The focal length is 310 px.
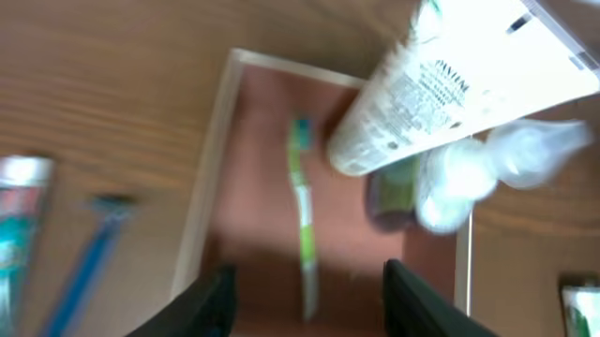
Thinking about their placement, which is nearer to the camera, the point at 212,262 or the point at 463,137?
the point at 463,137

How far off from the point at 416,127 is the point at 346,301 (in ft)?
0.597

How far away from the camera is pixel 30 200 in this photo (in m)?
0.235

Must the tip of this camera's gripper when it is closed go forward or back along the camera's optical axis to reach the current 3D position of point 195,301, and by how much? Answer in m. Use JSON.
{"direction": "back", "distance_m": 0.025}

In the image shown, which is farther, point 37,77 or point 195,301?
point 37,77

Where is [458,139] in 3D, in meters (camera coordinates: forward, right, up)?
(0.178, 0.092, 0.018)

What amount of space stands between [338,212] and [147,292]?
18.2 cm

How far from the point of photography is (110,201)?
262 mm

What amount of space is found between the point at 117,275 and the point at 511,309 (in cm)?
38.7

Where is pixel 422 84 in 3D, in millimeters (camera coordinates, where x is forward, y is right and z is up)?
(162, 64, 45)

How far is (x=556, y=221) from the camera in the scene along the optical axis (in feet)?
1.165

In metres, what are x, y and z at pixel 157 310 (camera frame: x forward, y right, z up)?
(0.253, -0.121, -0.118)

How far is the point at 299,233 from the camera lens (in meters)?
0.288

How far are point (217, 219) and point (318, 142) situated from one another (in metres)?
0.123

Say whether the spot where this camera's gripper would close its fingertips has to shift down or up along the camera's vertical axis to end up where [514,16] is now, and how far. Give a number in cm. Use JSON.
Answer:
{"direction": "up", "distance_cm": 9.4}

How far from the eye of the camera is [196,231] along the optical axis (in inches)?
7.90

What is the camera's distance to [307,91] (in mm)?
257

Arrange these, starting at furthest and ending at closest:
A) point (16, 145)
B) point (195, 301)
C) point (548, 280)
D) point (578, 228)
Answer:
point (578, 228) > point (548, 280) > point (16, 145) > point (195, 301)

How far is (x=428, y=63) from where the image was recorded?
153 mm

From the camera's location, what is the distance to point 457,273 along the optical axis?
0.217 meters

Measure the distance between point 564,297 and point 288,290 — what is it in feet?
0.991

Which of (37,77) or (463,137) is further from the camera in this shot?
(37,77)

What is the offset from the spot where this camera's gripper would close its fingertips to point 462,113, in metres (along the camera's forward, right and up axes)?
(0.064, 0.085, 0.063)

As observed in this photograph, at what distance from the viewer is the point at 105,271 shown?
0.251 meters

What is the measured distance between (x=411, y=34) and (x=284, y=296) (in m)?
0.230

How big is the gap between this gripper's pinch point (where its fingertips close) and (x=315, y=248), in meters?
0.197

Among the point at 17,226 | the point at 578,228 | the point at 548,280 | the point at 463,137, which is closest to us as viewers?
the point at 463,137
